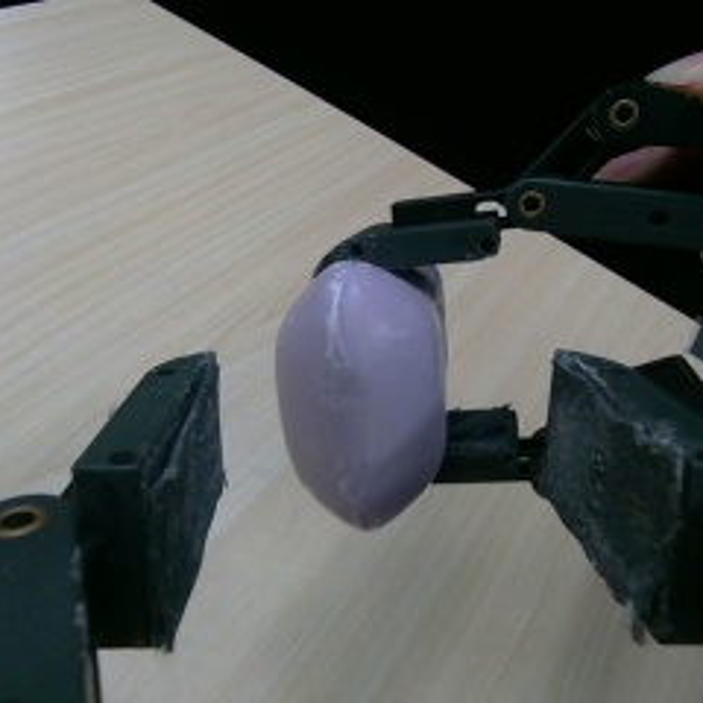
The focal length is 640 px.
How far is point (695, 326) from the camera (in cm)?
42.3
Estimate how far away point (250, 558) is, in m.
0.248
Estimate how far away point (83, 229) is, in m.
0.349
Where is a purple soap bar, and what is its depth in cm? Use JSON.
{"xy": [361, 338], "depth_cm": 11.2}
